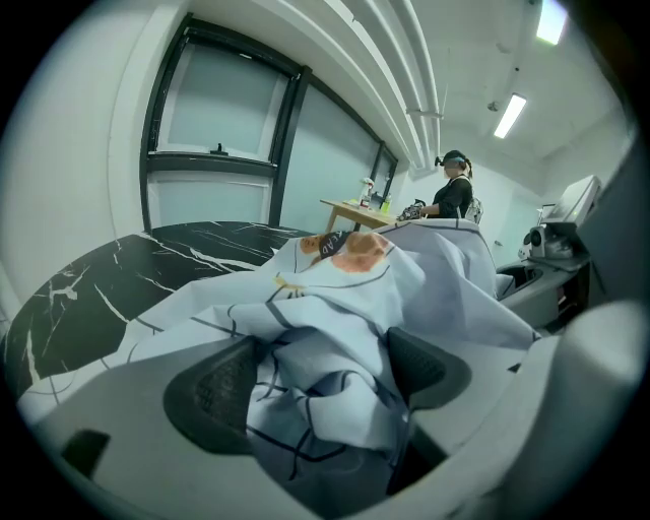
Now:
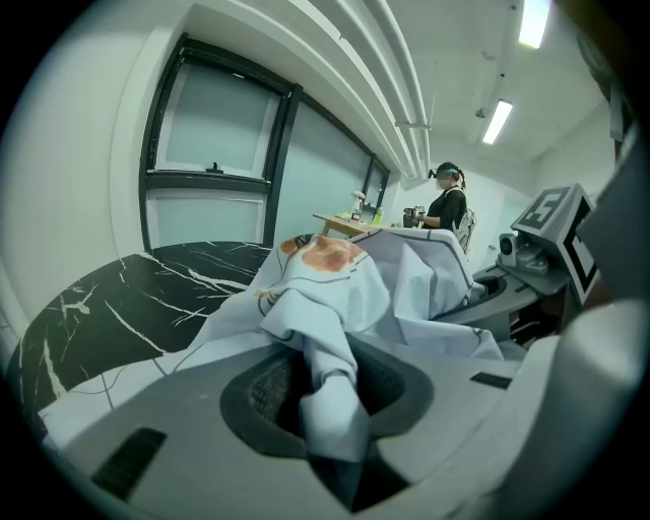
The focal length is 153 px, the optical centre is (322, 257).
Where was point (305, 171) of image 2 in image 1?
[312, 155]
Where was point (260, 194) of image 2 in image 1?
[266, 178]
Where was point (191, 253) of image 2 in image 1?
[194, 232]
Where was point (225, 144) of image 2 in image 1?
[231, 126]
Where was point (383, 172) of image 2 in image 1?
[391, 160]
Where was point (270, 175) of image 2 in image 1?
[277, 158]
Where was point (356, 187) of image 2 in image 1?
[365, 174]
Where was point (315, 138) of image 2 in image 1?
[323, 122]
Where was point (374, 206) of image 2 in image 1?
[381, 195]
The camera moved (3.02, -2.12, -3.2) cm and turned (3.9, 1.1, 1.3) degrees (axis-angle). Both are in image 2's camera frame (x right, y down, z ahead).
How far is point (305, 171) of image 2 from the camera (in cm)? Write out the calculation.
In image 1: (312, 155)
Lens distortion: too large to triangulate
Depth by eye: about 135.0 cm
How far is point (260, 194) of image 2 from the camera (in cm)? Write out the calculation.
In image 1: (266, 178)
Lens distortion: too large to triangulate
Depth by eye: about 112.2 cm
